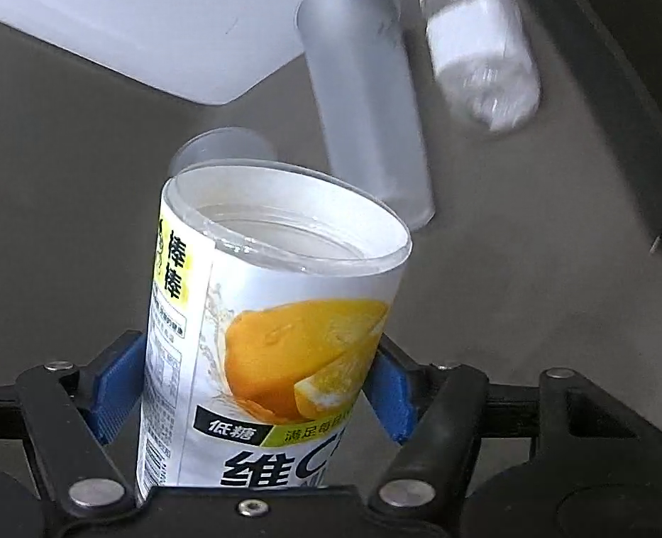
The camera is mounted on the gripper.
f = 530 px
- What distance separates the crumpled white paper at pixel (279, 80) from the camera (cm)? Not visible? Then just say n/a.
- n/a
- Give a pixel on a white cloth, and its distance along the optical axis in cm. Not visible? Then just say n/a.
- n/a
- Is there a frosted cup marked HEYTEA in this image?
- Nope
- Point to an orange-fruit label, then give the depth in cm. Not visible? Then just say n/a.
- (274, 313), 9.5 cm
